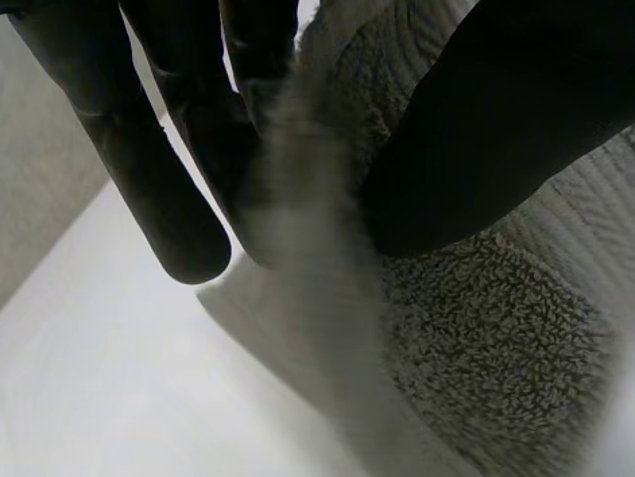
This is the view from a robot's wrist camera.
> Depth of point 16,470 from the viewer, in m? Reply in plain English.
The camera is separated from point 16,470 by 0.41 metres.
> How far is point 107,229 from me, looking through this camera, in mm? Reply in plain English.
Point 107,229 sits 607 millimetres from the camera.
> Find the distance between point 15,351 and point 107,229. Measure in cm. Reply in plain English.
Measured point to point, point 15,351 and point 107,229 are 16 centimetres apart.
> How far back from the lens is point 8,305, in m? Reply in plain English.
The distance between the lens and point 8,305 is 0.65 metres.
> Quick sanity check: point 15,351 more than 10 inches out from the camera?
Yes.
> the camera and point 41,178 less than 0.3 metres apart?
No.
